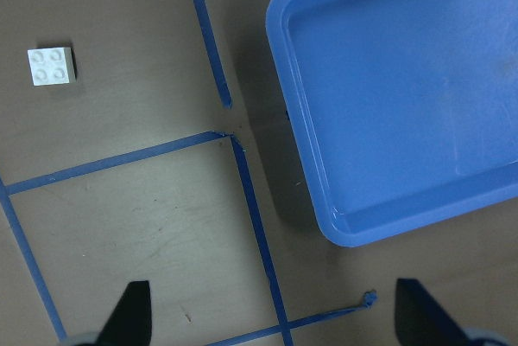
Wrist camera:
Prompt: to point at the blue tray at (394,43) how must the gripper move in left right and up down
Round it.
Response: 14 centimeters to the right and 13 centimeters up.

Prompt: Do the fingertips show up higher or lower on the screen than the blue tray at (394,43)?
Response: Lower.

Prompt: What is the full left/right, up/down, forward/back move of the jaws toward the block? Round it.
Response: 19 centimeters to the left, 10 centimeters up and 22 centimeters forward.

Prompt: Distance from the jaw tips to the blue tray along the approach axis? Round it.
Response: 25 centimeters.

